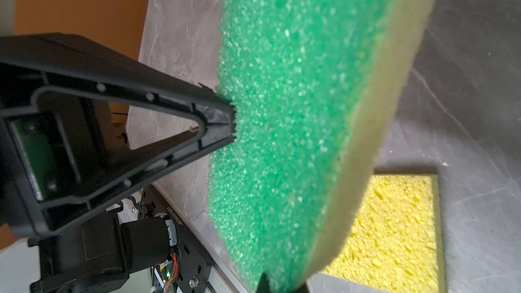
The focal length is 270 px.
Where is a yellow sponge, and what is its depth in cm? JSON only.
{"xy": [389, 258], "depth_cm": 18.9}
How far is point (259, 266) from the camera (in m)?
0.093
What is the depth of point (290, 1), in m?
0.079
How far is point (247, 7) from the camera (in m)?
0.096
